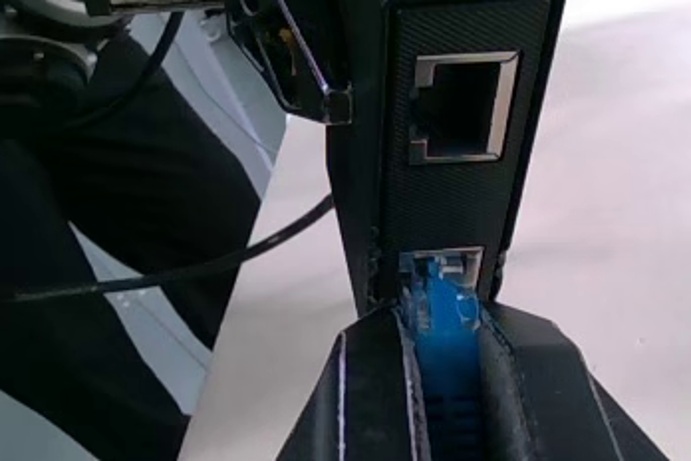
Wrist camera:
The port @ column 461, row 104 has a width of 1.0 cm.
